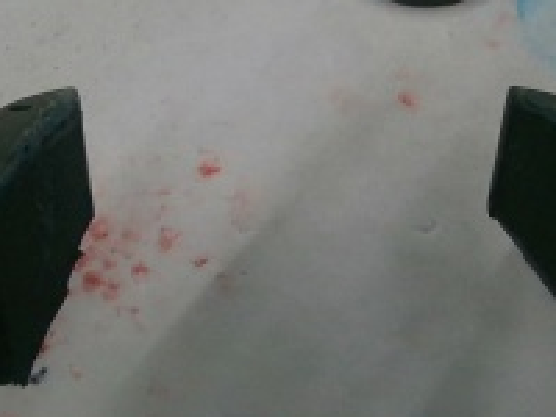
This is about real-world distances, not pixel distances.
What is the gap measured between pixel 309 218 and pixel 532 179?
44 millimetres

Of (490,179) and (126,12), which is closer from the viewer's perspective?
(490,179)

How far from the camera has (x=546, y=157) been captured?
0.09 m

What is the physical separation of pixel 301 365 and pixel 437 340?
25 millimetres

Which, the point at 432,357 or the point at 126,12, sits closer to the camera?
the point at 432,357

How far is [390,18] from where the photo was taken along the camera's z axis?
139 mm

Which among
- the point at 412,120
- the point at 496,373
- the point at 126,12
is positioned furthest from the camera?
the point at 126,12

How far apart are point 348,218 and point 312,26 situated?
5.0 cm

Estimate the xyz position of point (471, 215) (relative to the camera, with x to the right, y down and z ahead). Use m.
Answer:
(0.037, 0.001, 0.117)

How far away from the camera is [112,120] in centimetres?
14.2

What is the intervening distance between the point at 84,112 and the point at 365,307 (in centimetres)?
8.2

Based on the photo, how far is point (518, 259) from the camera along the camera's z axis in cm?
11.2

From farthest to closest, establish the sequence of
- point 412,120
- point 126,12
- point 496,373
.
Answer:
point 126,12
point 412,120
point 496,373

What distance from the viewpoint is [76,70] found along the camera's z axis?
150mm

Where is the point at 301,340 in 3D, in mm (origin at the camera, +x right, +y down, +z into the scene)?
(4, 24, 114)

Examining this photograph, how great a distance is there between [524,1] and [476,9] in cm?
1.0

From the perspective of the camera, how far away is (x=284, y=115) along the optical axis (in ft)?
0.44

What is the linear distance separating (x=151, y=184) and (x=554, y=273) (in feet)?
0.27

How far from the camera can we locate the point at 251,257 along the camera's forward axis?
12.2 centimetres

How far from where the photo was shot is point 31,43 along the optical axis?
0.16 m

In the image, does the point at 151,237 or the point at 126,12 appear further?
the point at 126,12

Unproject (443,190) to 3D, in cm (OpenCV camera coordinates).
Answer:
(3.3, -0.4, 12.0)

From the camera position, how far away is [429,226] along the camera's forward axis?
0.387 feet
